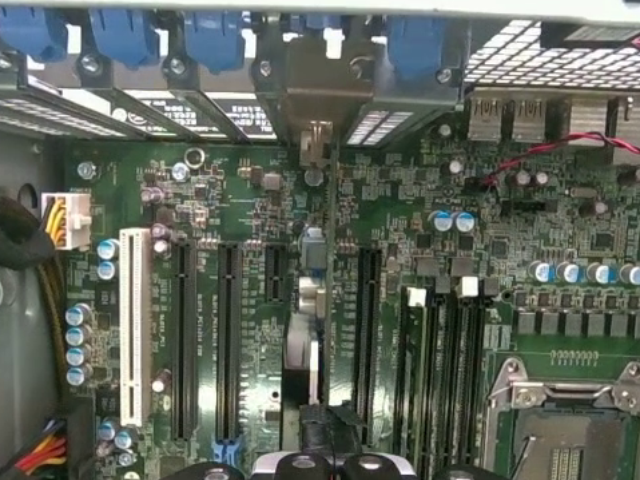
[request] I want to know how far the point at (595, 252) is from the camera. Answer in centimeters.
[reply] About 23.7 centimeters.
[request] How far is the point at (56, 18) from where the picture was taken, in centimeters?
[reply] About 11.1 centimeters.
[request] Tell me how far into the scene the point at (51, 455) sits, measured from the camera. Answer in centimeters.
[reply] About 20.6 centimeters.
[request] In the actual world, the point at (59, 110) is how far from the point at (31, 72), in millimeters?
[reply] About 33 millimeters.
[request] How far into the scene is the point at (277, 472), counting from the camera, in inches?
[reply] About 4.1 inches.
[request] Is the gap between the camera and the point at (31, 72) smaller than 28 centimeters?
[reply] Yes.
